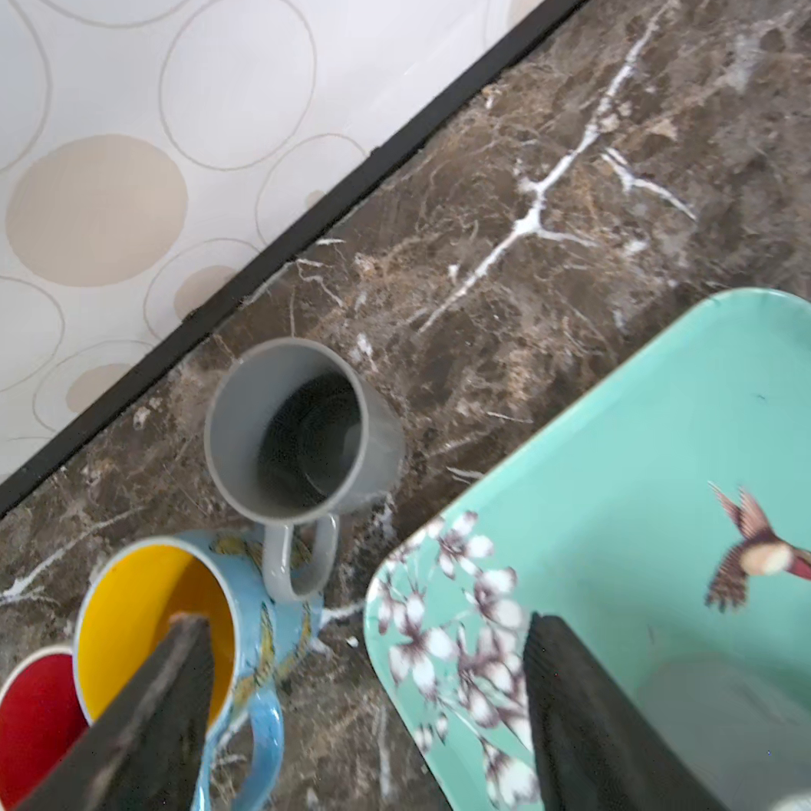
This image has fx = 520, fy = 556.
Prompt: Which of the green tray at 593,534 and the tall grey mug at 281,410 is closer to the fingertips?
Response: tall grey mug

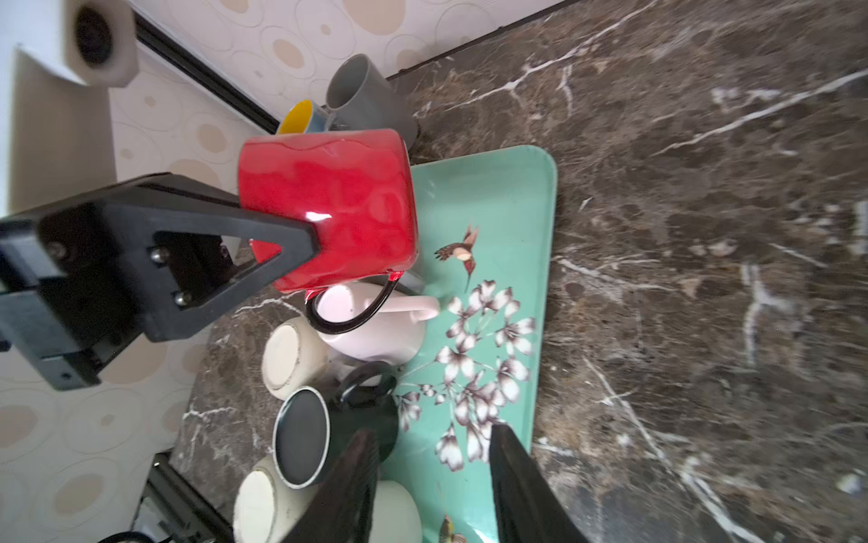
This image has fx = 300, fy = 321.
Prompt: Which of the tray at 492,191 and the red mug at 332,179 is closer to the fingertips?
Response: red mug

